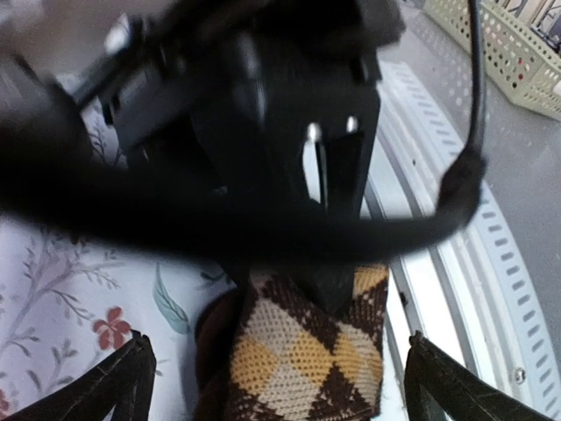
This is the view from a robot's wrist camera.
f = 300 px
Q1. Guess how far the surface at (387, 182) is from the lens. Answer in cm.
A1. I'd estimate 17.3 centimetres.

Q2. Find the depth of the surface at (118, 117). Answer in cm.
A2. About 8.8 centimetres.

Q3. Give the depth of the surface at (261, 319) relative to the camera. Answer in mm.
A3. 78 millimetres or so.

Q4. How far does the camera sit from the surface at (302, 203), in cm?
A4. It's about 6.9 centimetres away.

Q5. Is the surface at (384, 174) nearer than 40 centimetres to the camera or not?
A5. yep

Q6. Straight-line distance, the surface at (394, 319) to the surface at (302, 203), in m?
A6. Just about 0.095 metres.

